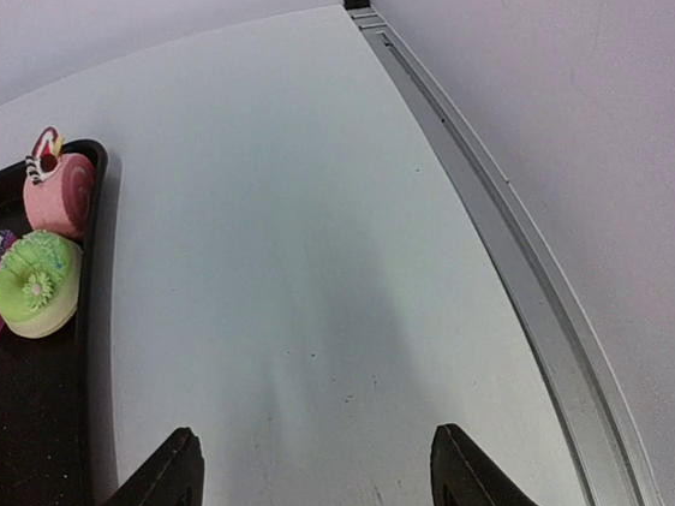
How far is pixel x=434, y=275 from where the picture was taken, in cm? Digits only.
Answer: 21.9
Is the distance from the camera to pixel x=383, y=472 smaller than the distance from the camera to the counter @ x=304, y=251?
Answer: yep
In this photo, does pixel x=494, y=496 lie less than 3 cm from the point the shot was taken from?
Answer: nope
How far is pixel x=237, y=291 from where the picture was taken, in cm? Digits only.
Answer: 21.9
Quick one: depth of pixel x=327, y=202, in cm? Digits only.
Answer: 25.0
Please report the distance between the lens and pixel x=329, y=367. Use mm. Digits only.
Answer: 194
